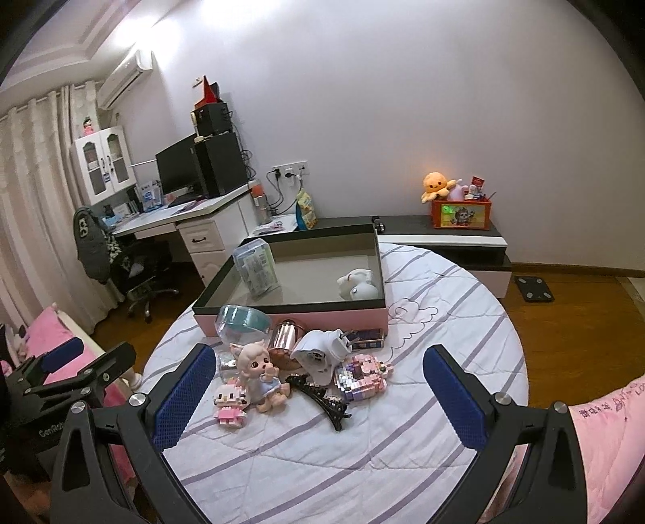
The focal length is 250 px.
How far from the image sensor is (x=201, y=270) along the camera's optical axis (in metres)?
1.432

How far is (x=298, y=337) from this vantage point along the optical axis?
294 millimetres

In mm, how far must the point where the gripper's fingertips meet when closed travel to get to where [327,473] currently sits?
148

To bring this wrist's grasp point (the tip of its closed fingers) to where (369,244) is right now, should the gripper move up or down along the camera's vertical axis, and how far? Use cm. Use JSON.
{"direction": "up", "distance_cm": 10.1}

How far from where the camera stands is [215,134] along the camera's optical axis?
3.906 feet

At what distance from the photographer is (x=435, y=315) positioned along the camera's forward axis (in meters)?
0.313

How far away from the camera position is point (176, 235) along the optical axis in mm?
2106

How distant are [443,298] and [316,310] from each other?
0.191m

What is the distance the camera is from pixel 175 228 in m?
1.293

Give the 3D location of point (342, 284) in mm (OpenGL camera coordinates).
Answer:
(34, -11, -344)

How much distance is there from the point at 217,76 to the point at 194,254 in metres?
1.247

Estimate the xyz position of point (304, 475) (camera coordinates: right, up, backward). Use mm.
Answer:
(-12, -181, -173)

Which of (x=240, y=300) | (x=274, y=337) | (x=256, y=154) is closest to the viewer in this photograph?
(x=274, y=337)

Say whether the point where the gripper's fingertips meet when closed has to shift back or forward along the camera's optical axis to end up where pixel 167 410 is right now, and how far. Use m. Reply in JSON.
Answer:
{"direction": "back", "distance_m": 0.067}

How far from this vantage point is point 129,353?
13.0cm

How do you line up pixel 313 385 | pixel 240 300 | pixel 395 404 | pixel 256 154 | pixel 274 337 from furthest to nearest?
pixel 256 154
pixel 240 300
pixel 274 337
pixel 313 385
pixel 395 404

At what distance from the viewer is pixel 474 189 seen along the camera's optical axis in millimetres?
1127

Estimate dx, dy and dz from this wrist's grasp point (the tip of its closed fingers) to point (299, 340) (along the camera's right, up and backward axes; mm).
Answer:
(-22, -39, -157)

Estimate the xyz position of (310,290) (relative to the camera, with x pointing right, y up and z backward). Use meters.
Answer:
(-0.012, -0.023, -0.415)

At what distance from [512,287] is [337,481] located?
162.6 cm

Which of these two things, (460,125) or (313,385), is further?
(460,125)

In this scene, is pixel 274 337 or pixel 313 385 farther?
pixel 274 337

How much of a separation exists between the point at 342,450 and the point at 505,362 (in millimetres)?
209

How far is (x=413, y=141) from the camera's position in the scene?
1164mm

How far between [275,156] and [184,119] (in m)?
0.876

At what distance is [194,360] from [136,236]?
1912 mm
